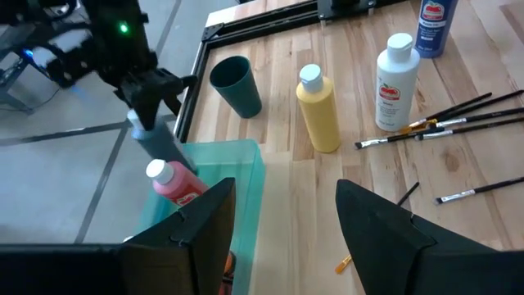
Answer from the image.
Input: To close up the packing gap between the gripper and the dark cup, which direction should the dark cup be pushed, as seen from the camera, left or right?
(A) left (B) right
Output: B
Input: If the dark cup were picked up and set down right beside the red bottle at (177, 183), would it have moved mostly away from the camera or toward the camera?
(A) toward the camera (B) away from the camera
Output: A
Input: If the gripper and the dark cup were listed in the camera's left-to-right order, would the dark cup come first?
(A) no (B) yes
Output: B
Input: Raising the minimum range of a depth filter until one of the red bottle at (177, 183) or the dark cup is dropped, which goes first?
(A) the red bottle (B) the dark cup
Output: A
